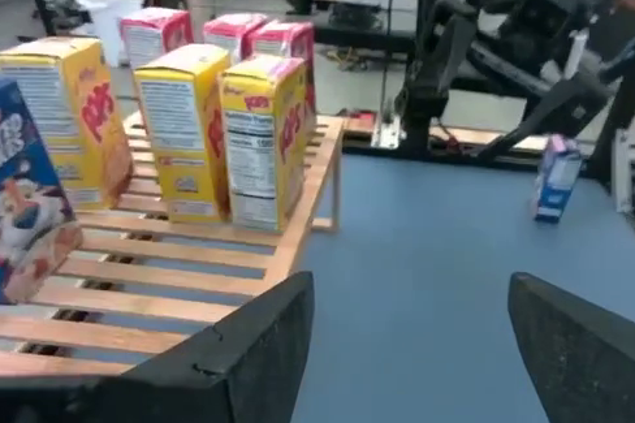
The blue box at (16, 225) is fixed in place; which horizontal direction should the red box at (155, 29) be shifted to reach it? left
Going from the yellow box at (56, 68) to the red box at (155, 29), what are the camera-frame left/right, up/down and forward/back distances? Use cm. right 0.8 cm; up 7.6 cm; forward 11.2 cm
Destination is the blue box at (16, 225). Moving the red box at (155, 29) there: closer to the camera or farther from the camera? closer
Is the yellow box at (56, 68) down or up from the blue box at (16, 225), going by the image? up
